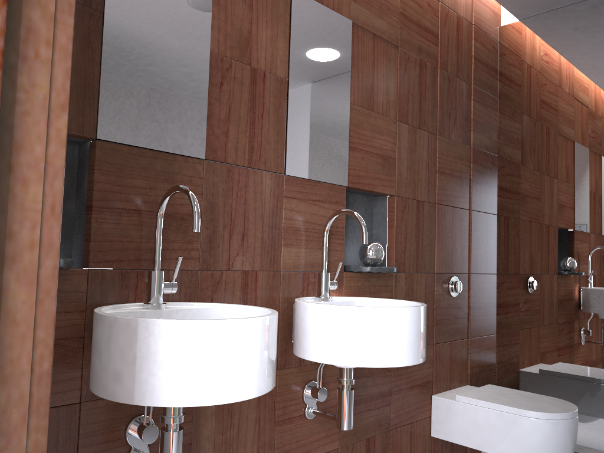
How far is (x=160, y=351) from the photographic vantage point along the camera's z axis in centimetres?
101

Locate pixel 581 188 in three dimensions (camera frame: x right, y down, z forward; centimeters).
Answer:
(135, -18, 253)

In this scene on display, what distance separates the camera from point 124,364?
3.36 ft

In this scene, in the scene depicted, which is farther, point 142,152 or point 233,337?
point 142,152

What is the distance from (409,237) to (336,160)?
1.80 ft

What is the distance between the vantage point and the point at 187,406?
1009mm

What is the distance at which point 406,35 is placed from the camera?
2.26m

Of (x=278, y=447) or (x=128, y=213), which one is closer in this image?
(x=128, y=213)

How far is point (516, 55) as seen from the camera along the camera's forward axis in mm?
2807

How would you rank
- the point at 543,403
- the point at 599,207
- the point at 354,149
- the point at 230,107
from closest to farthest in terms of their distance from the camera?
1. the point at 230,107
2. the point at 354,149
3. the point at 543,403
4. the point at 599,207

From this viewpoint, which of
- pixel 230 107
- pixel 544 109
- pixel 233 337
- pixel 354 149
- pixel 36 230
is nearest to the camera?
pixel 36 230

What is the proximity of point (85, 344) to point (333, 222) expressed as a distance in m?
0.95

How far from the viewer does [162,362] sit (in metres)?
1.01

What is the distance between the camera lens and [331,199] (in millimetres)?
1890

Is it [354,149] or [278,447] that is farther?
[354,149]

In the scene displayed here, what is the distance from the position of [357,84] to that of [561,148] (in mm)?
1243

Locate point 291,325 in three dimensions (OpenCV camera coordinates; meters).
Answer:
(-0.04, 0.33, 1.73)

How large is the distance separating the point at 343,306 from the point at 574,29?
207cm

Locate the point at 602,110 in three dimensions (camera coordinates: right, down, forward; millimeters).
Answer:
(1430, -554, 2489)

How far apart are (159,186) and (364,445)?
4.18 feet

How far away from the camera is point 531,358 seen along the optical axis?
2.64 meters

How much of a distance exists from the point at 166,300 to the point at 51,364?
2.79 feet

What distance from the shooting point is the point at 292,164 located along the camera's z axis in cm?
175
